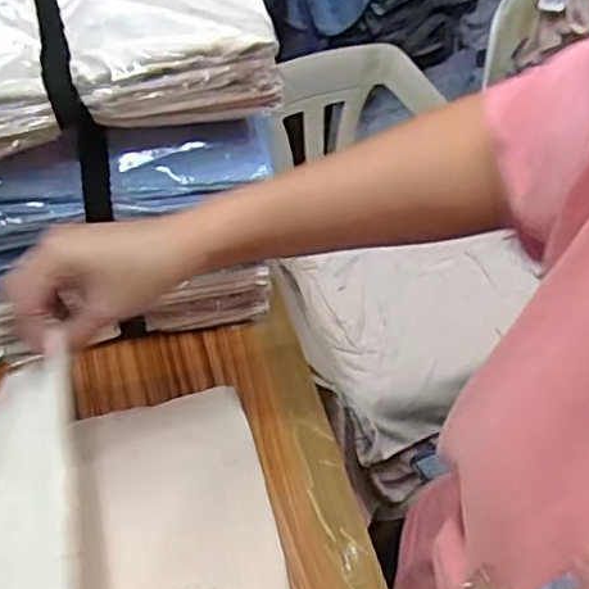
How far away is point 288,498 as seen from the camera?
521 millimetres

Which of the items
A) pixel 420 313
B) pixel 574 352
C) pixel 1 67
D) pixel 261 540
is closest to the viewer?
pixel 574 352

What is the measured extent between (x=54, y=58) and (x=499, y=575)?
1.209 ft

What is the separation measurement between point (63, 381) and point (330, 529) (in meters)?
0.214

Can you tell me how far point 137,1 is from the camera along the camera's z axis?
0.449 meters

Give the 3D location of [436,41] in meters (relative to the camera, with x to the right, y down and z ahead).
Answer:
(0.325, -0.586, 1.822)

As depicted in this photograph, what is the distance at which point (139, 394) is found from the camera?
1.860 feet

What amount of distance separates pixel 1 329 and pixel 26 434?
152mm

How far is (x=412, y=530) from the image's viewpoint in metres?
0.558

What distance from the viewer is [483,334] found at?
3.066 ft

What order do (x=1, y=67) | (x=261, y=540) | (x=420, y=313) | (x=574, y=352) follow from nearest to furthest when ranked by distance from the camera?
(x=574, y=352) < (x=1, y=67) < (x=261, y=540) < (x=420, y=313)

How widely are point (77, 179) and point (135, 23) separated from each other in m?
0.105

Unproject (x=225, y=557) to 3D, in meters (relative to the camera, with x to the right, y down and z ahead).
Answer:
(-0.047, 0.179, 0.487)

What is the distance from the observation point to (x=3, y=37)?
429 mm

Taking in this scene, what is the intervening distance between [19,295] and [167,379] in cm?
19.4

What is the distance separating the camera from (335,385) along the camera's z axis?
883mm

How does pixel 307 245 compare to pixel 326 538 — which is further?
pixel 326 538

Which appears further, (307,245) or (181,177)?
(181,177)

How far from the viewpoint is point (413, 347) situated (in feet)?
2.974

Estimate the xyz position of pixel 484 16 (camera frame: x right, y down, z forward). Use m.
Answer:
(0.500, -0.742, 2.113)

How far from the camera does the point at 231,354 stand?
598 millimetres

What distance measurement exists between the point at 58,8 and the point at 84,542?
31.7 centimetres
